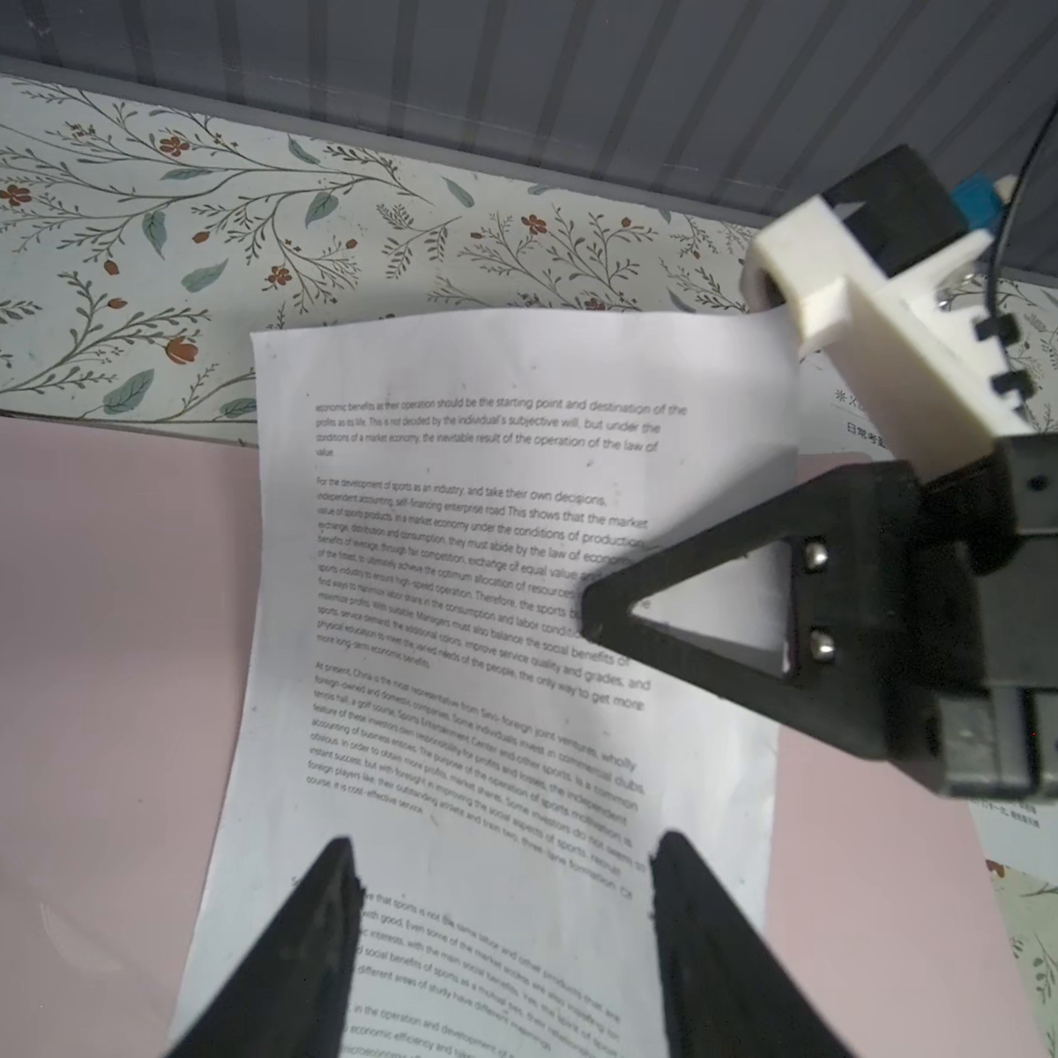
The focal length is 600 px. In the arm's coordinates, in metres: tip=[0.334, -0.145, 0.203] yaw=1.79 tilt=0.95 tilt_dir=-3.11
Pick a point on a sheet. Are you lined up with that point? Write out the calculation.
Sheet: pixel (482, 450)
Where the gripper would land, going straight down: (395, 859)
Offset right in the image ≈ 0.011 m
Offset up in the image ≈ 0.113 m
Image right, in the arm's axes = (cos(yaw), sin(yaw)) = (cos(1.79), sin(1.79)) = (-0.217, 0.976)
Image up, in the arm's axes = (-sin(yaw), cos(yaw)) = (-0.976, -0.217)
Move = offset right × image right + offset up × image up = 0.011 × (-0.217, 0.976) + 0.113 × (-0.976, -0.217) = (-0.113, -0.014) m
Goal = tip + move = (0.334, -0.145) + (-0.113, -0.014) = (0.221, -0.159) m
Length of the move = √((-0.113)² + (-0.014)²) = 0.114 m
Lined up (within 0.02 m)? 0.114 ≥ 0.02, so no
